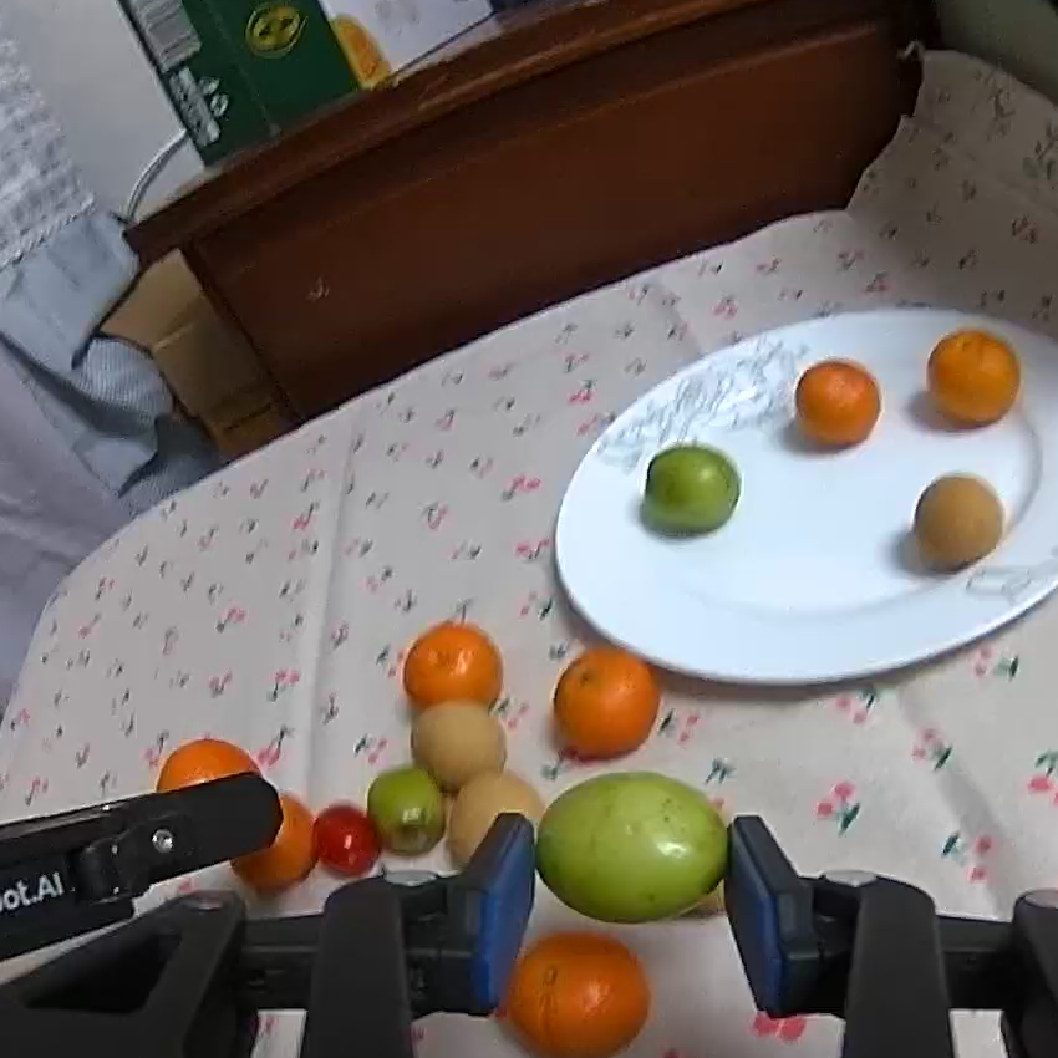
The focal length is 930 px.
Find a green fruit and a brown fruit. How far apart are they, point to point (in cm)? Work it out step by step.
Green fruit: at (634, 847), depth ≈ 13.7 cm
Brown fruit: at (959, 515), depth ≈ 25.5 cm
Gap across the image ≈ 11.5 cm
Depth gap = 25.5 - 13.7 = 11.8 cm
Distance = sqrt(gap across the image^2 + depth gap^2) = sqrt(11.5^2 + 11.8^2) = 16.5 cm
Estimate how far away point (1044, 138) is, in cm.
31.5
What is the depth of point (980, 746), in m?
0.226
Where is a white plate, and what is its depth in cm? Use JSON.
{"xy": [807, 588], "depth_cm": 28.7}
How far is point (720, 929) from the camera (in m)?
0.217
